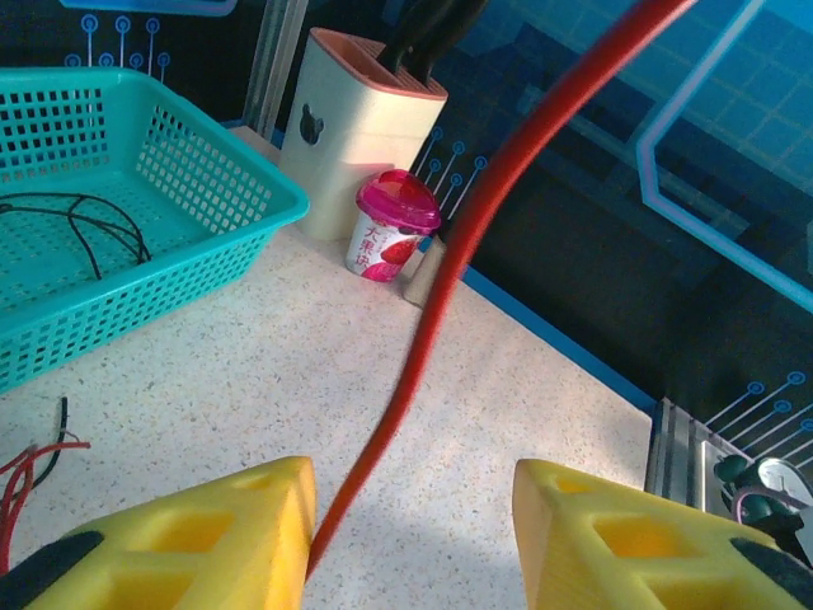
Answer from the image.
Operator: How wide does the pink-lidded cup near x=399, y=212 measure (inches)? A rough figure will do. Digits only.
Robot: 3
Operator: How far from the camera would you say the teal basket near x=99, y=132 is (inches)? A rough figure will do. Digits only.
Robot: 20
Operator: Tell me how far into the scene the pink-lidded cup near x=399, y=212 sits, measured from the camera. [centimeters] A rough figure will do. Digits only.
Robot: 52
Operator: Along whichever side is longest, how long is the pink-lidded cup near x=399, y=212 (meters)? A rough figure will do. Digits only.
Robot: 0.13
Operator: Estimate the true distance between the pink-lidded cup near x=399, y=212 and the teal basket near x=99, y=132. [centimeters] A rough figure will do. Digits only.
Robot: 32
